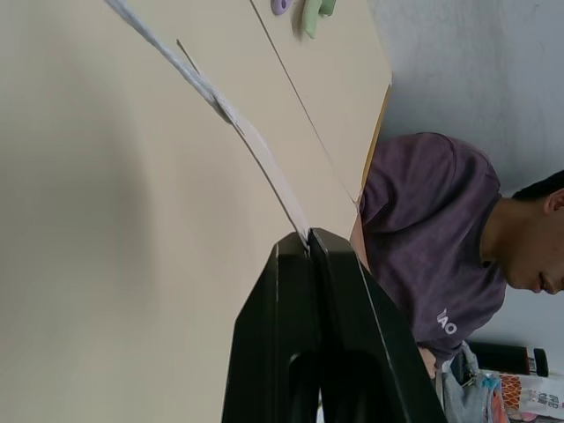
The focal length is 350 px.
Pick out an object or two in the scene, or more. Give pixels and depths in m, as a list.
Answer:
- purple shirt [423, 220]: 0.660 m

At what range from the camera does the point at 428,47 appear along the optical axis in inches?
25.64

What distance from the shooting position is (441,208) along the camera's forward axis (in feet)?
2.19

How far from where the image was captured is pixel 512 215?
2.207 ft

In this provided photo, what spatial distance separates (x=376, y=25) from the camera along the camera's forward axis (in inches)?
25.62

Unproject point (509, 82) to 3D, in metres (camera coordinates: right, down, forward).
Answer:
(0.439, -0.244, 0.649)

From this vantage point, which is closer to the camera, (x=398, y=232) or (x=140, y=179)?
(x=140, y=179)

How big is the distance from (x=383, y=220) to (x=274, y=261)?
0.61 metres

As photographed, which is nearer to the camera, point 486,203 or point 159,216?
point 159,216

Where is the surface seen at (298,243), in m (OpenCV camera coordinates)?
(0.005, 0.008, 0.089)

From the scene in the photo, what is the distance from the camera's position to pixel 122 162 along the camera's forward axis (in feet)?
0.51

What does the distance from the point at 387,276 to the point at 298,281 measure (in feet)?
2.08

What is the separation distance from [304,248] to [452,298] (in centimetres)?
72.4

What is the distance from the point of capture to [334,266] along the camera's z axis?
72 millimetres

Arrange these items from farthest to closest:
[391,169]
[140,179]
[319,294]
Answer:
1. [391,169]
2. [140,179]
3. [319,294]

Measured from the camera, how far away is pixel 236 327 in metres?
0.07

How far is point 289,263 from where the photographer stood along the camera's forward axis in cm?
7.6

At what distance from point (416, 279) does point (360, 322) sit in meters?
0.66
